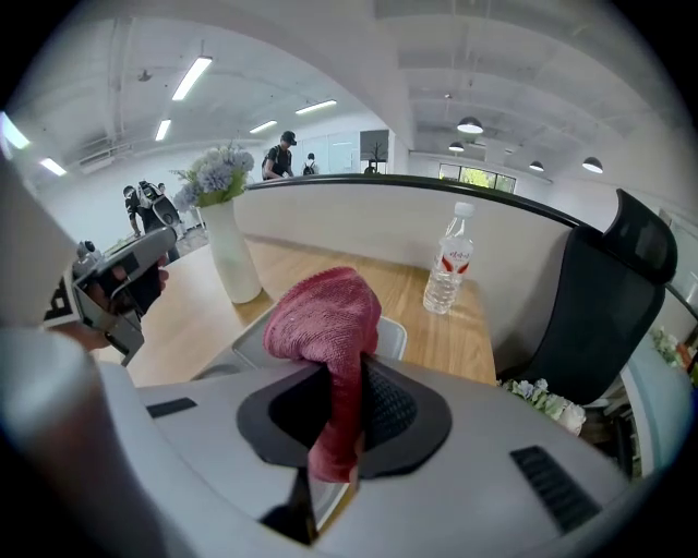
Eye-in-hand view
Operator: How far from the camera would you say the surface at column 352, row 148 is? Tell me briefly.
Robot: Looks like 380.1 cm.
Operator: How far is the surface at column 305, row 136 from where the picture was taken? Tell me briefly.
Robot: Somewhere near 410.0 cm.
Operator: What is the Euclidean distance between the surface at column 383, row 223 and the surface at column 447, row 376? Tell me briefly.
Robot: 45.9 cm or so.
